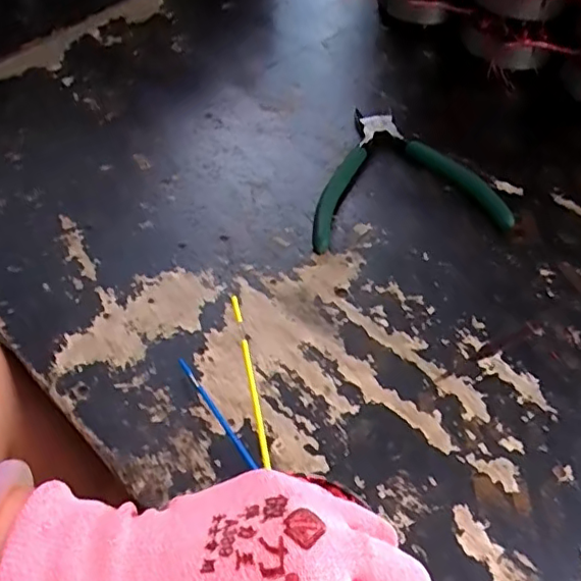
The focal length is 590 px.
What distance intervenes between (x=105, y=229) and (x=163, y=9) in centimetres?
28.0

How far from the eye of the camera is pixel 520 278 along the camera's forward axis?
0.375m

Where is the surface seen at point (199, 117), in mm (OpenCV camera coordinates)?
(-73, -137, 473)

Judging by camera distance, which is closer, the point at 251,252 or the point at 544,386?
the point at 544,386

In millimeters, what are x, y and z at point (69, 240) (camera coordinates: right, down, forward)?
(-150, -34, 403)

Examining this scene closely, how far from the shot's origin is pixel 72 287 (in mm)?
381

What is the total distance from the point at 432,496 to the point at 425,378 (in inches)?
2.61

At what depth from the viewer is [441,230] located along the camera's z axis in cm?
40.4

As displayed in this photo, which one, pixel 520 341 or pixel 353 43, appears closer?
pixel 520 341

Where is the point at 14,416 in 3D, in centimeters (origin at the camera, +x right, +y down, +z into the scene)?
(-16.0, 7.3, 34.5)

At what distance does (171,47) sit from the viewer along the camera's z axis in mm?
533

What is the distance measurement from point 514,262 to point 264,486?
24.0cm

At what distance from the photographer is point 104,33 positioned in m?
0.542

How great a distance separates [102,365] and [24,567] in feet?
0.503

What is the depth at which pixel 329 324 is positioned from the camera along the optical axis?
0.360 metres

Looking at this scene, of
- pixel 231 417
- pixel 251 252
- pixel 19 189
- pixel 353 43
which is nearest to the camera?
pixel 231 417

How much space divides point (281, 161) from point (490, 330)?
0.195 m

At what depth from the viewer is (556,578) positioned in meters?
0.271

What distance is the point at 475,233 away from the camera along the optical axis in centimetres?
40.1

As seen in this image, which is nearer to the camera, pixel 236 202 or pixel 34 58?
pixel 236 202

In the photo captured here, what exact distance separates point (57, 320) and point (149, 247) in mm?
76

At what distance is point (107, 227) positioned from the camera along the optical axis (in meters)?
0.411

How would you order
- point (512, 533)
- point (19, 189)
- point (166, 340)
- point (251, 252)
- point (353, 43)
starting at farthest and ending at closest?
point (353, 43) > point (19, 189) > point (251, 252) > point (166, 340) > point (512, 533)
